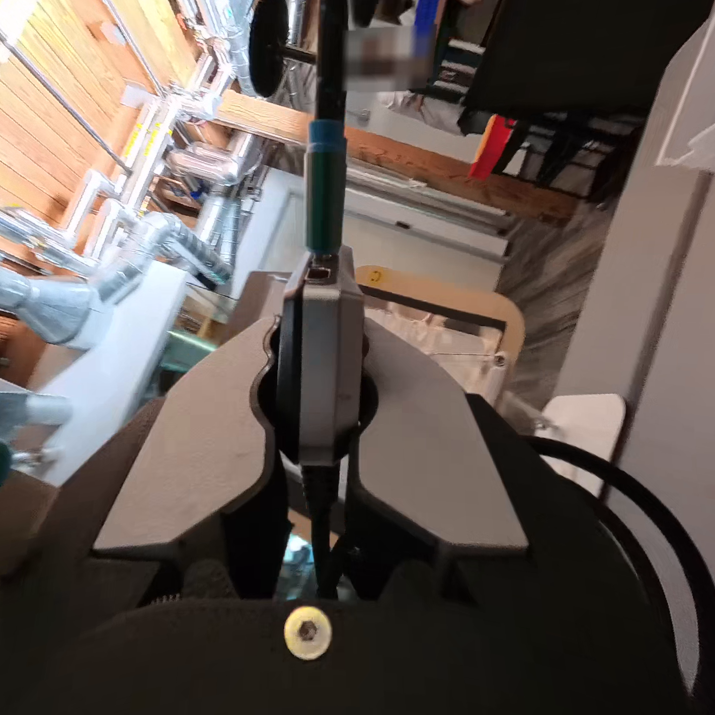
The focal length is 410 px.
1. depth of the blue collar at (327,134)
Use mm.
90 millimetres
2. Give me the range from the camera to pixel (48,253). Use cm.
208.0 centimetres
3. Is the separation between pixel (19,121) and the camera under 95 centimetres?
Nope
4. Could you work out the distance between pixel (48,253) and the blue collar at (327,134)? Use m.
2.676 metres
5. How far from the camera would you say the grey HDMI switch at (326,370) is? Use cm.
8.7 centimetres
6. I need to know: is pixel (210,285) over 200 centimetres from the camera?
Yep
